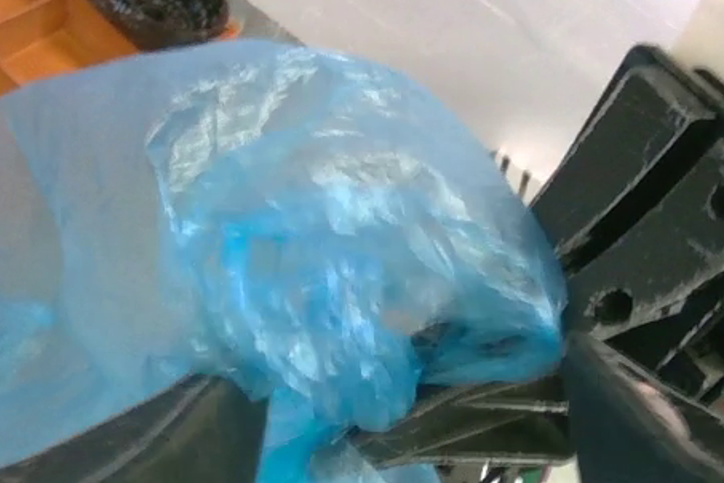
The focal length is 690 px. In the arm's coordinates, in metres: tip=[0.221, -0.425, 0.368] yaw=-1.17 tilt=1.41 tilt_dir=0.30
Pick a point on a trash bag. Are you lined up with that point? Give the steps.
Trash bag: pixel (235, 215)
Where the gripper would land, going straight down: (414, 347)
Offset right in the image ≈ -0.046 m
Offset up in the image ≈ 0.011 m
Image right, in the arm's axes = (cos(yaw), sin(yaw)) = (cos(-1.17), sin(-1.17)) = (0.390, -0.921)
Image up, in the arm's axes = (-sin(yaw), cos(yaw)) = (0.921, 0.390)
Move = offset right * image right + offset up * image up = -0.046 * (0.390, -0.921) + 0.011 * (0.921, 0.390) = (-0.008, 0.047) m
Target = tip + move = (0.221, -0.425) + (-0.008, 0.047) = (0.213, -0.378) m
Length of the move = sqrt((-0.008)^2 + 0.047^2) = 0.048 m
Lined up (within 0.02 m)? 0.048 >= 0.02, so no
